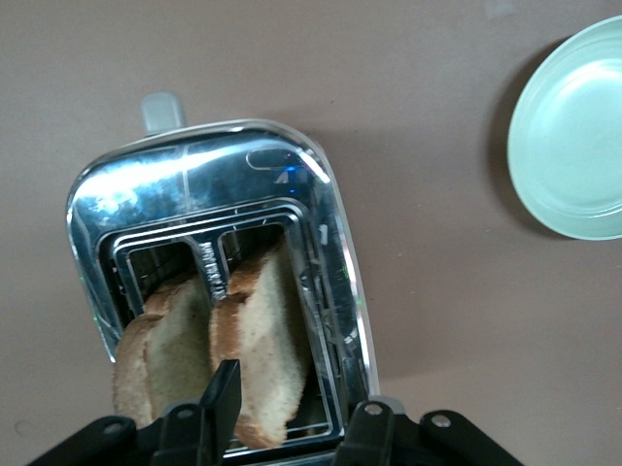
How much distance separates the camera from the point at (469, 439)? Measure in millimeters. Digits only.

99

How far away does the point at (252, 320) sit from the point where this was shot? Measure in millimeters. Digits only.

193

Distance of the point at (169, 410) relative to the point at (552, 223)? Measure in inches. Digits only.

14.9

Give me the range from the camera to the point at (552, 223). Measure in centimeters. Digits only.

36.6

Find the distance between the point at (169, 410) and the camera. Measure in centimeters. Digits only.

11.7

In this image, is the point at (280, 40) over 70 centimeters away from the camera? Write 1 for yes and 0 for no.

0

